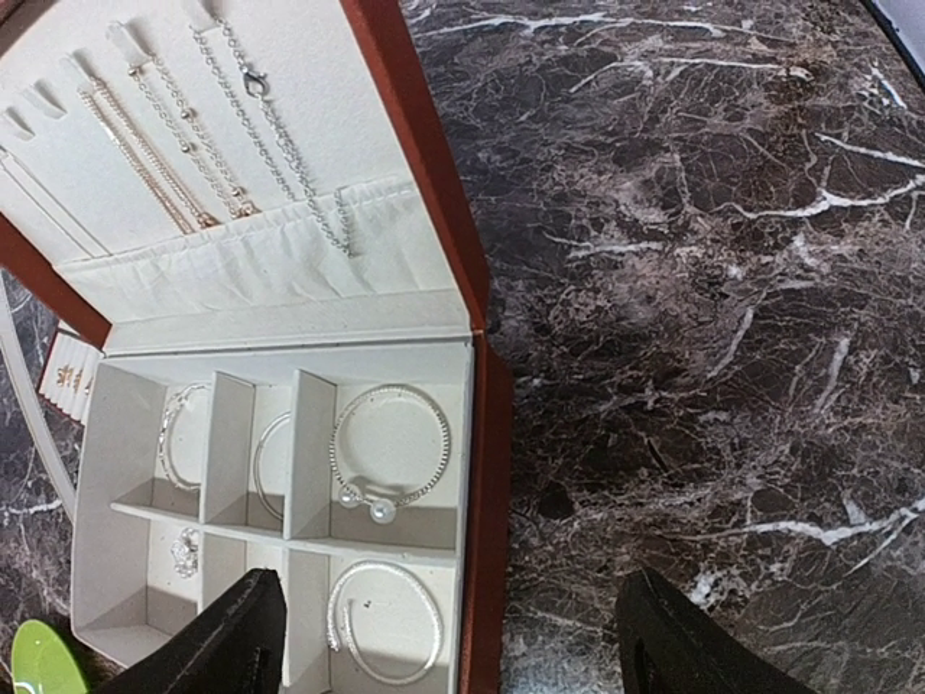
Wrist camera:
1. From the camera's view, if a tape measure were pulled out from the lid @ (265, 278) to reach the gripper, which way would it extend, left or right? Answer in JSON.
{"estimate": "right"}
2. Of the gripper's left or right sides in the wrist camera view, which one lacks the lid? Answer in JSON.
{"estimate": "right"}
